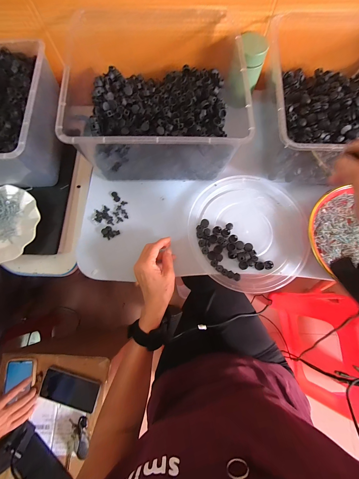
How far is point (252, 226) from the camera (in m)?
0.397
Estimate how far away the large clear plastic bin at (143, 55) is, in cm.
40.4
